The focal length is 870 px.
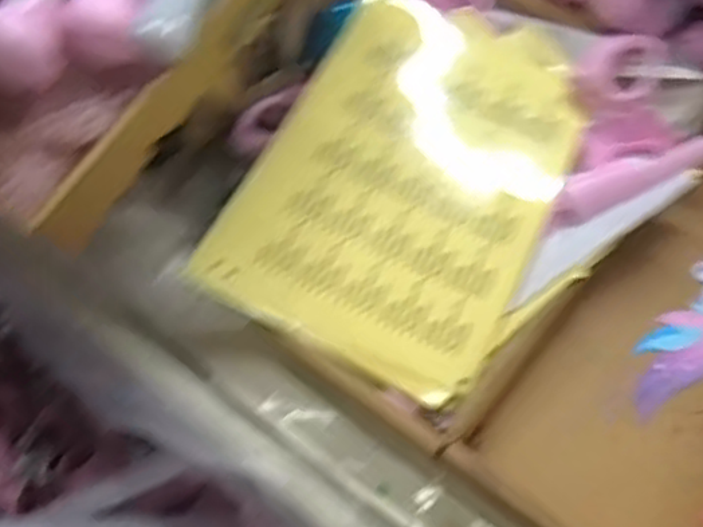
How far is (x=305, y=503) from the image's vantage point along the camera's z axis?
62.0 centimetres

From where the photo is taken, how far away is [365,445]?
26.06 inches

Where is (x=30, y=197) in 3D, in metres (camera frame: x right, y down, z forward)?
(-0.202, -0.041, 0.562)

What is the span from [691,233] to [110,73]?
1.565 feet

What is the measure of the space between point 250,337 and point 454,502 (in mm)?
202

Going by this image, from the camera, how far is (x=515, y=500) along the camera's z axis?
594 mm

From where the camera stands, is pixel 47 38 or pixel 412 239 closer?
pixel 47 38

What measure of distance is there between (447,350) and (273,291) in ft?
0.452

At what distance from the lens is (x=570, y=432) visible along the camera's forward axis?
0.642 metres

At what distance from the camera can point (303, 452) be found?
2.161ft

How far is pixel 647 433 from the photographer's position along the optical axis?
0.651 metres

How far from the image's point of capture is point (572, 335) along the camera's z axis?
26.59 inches

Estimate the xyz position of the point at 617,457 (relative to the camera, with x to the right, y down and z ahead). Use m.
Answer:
(0.200, 0.146, 0.638)

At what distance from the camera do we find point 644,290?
2.287 ft

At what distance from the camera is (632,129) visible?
0.696 meters

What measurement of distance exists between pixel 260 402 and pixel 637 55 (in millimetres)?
415

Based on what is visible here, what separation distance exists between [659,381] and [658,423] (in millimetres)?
34

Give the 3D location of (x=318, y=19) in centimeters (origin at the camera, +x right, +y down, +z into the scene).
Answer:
(-2.9, -21.7, 78.6)

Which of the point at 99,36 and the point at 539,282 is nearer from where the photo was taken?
the point at 99,36

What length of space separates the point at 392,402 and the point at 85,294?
0.810 ft
